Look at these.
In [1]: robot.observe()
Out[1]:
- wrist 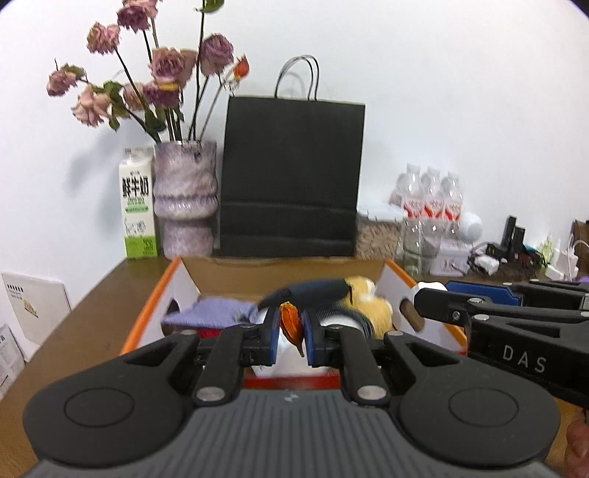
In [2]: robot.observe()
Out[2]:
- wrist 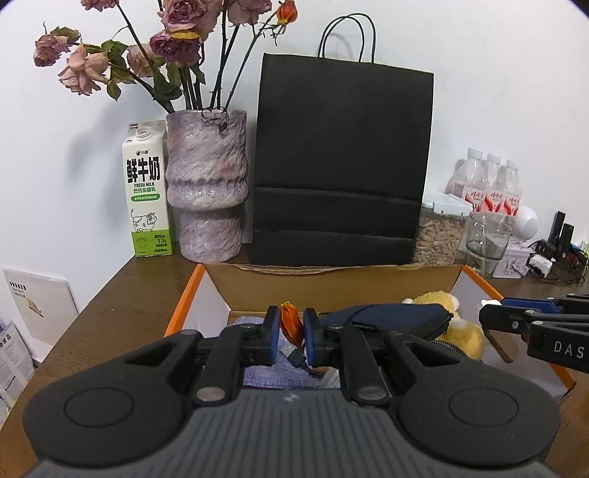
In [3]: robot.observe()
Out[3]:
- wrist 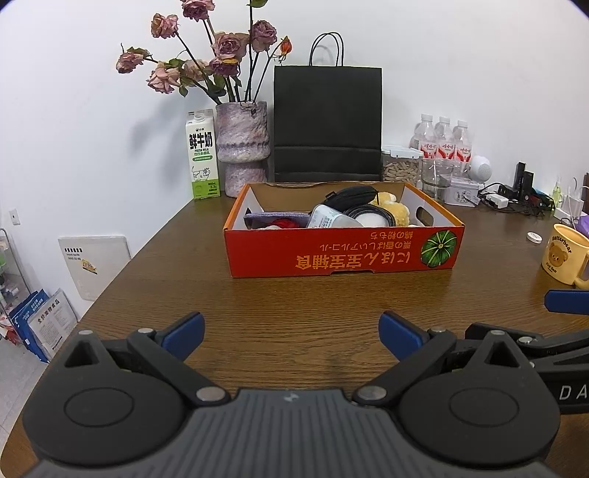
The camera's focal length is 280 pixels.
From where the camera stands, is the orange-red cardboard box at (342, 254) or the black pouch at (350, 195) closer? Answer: The orange-red cardboard box is in front.
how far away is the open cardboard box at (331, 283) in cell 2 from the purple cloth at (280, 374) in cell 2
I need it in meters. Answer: I get 0.148 m.
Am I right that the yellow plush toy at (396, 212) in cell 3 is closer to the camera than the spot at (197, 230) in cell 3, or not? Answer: yes
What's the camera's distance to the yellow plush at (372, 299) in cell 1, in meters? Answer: Roughly 0.332 m from the viewpoint.
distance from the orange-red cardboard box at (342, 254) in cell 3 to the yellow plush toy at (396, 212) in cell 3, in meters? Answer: That's roughly 0.152 m.
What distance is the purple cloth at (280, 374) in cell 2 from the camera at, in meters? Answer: Close to 0.180 m.
